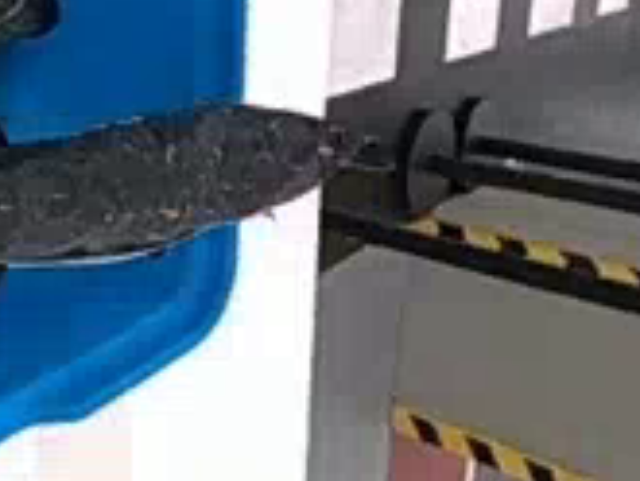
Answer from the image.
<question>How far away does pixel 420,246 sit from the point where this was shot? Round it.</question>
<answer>about 5 feet</answer>
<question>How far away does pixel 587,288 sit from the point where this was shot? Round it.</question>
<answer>about 5 feet</answer>
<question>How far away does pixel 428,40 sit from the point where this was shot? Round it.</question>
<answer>about 8 feet</answer>
